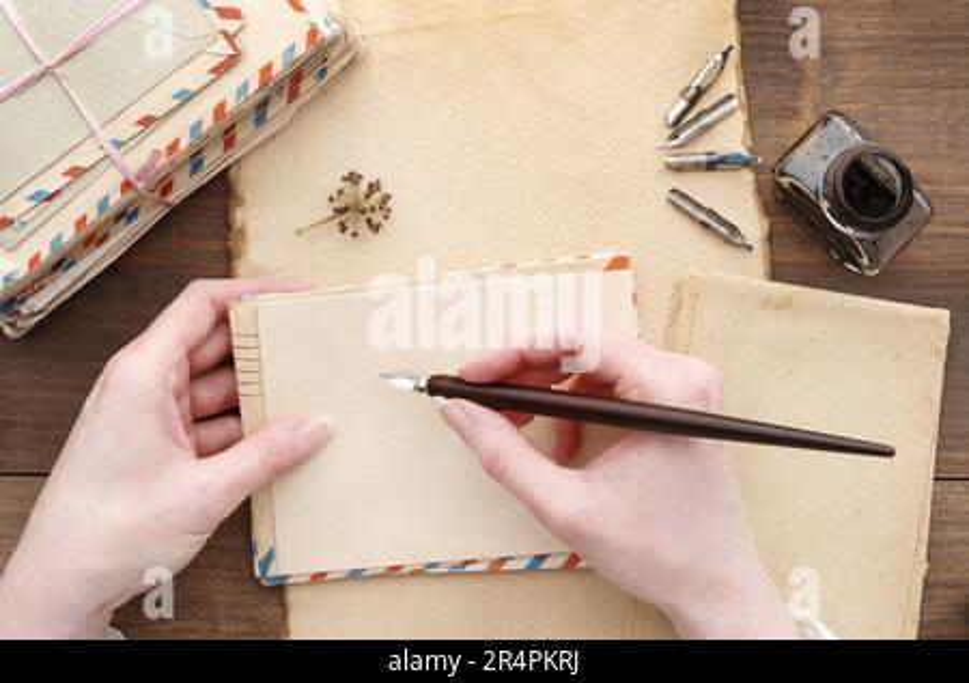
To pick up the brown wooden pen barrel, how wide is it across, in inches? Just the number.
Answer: 0.3
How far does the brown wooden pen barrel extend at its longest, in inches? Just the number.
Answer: 6.4
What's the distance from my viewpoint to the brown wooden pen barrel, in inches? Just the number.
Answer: 20.0
